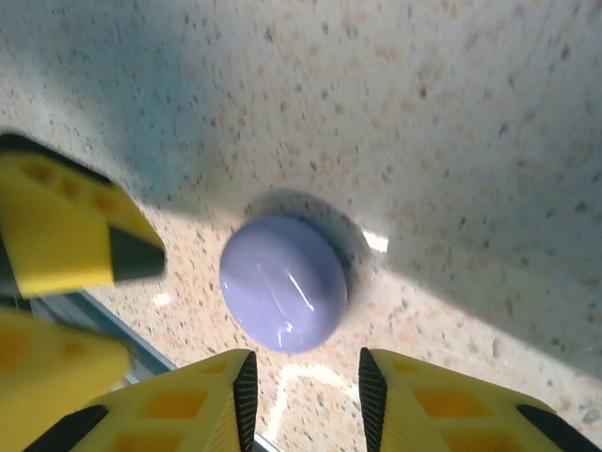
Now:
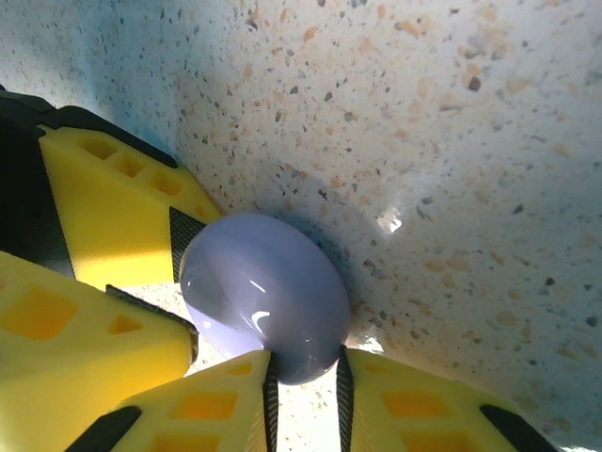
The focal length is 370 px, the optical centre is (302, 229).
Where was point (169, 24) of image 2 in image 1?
[193, 28]
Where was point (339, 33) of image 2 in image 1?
[336, 52]
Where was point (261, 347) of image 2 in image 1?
moved
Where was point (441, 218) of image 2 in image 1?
[398, 181]
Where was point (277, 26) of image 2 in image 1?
[289, 42]
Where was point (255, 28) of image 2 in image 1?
[271, 41]
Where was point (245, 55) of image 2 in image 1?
[259, 59]
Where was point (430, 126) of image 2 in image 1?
[394, 119]
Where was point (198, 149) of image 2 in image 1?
[206, 130]
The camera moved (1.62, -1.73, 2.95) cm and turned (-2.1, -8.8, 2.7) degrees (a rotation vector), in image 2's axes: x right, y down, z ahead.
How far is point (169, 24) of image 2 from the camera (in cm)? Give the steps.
In image 1: (193, 28)
Lens distortion: small
With the camera's turn undone = (193, 28) rotated by (2.1, 8.8, -2.7) degrees = (242, 21)
Parallax in x = 242 - 169 = 73 px
Pixels from centre = 242 - 302 = -60 px
Depth = (focal length * move right - pixels from centre * move ahead) / parallax = (370 * 1.62 - (-60) * 2.95) / 73 = (599.4 - (-177)) / 73 = 776.4 / 73 = 10.6 cm
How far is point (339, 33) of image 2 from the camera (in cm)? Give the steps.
In image 1: (336, 52)
Lens distortion: small
With the camera's turn undone = (336, 52) rotated by (2.1, 8.8, -2.7) degrees = (387, 27)
Parallax in x = 387 - 339 = 48 px
Pixels from centre = 387 - 302 = 85 px
Depth = (focal length * move right - pixels from centre * move ahead) / parallax = (370 * 1.62 - 85 * 2.95) / 48 = (599.4 - 250.75) / 48 = 348.65 / 48 = 7.3 cm
